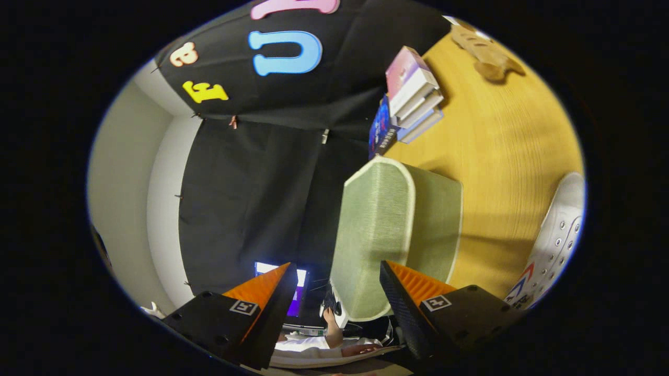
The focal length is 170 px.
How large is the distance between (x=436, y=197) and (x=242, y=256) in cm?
123.5

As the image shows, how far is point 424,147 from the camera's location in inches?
14.87

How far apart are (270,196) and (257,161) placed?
0.954ft

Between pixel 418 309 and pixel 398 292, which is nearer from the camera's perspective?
pixel 418 309

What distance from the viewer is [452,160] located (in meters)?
0.28

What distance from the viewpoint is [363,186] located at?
0.868ft

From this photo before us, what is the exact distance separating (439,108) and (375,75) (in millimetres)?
428

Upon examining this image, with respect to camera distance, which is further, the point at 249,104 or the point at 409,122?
the point at 249,104

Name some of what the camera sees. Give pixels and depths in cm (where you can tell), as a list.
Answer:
- yellow wood-grain worktop (502, 156)
- tan plush toy (486, 49)
- storage box (397, 235): 21.3 cm
- black cloth wall (251, 198): 103.6 cm
- lit screen (300, 292)
- white lace-up shoe (554, 245)

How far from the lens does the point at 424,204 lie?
0.767ft

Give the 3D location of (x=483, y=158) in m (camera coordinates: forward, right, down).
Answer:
(0.204, 0.238, -0.069)

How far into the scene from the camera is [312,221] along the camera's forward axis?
1060mm

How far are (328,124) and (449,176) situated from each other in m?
0.91

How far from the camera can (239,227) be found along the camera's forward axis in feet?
3.33

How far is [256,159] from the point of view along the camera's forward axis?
1.05 metres

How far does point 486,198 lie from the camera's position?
0.20 m

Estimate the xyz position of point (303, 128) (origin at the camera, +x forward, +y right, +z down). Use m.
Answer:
(1.051, -0.244, -0.511)

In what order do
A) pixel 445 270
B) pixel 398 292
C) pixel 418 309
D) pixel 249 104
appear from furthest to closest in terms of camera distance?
pixel 249 104 > pixel 445 270 > pixel 398 292 > pixel 418 309
